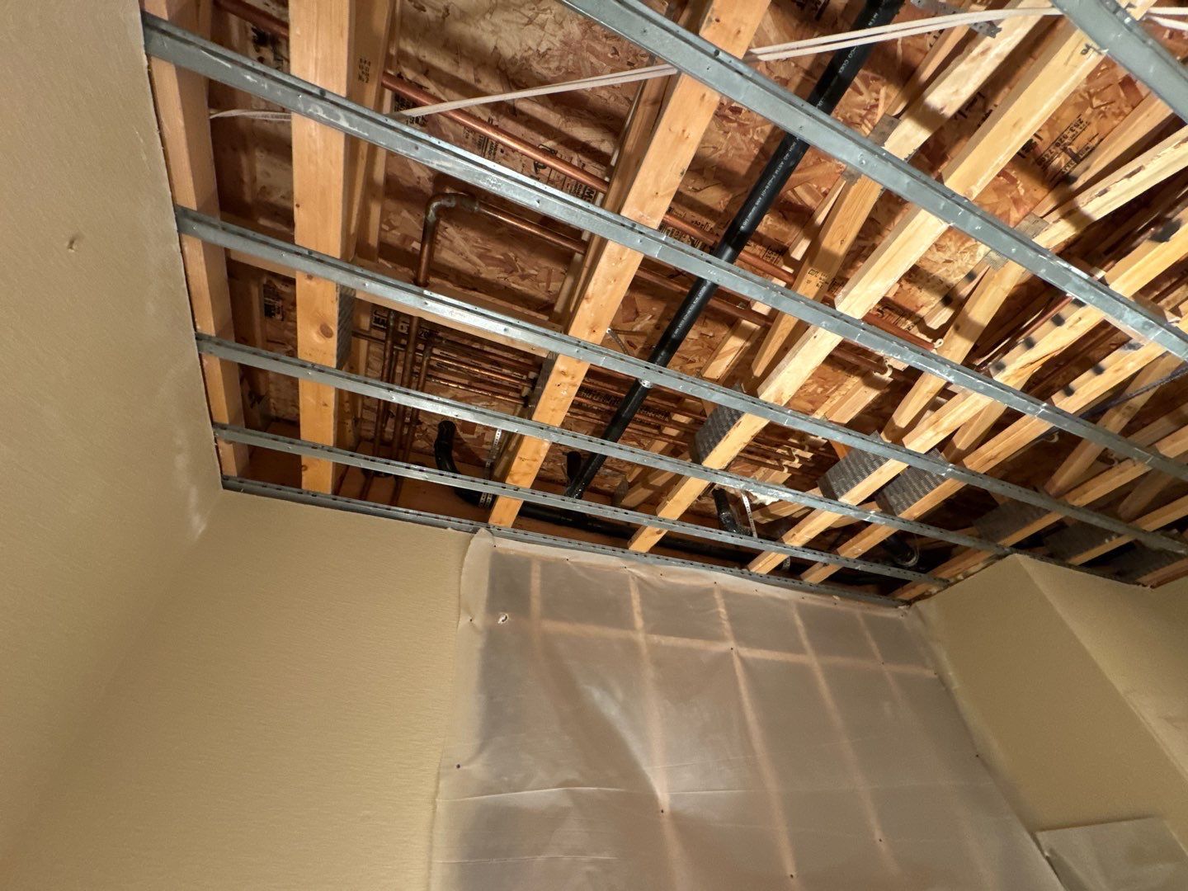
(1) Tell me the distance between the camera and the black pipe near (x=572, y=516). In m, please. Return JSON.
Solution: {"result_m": 2.73}
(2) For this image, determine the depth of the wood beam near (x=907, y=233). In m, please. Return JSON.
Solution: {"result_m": 1.53}
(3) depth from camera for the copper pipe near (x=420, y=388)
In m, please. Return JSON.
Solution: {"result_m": 2.33}
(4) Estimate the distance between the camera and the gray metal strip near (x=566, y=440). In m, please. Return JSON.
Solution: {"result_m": 1.99}
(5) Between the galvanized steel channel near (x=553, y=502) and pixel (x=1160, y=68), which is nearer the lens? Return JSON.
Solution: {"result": "pixel (x=1160, y=68)"}
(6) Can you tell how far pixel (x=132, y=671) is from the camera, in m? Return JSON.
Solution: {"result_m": 1.69}
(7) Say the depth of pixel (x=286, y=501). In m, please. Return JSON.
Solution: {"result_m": 2.15}
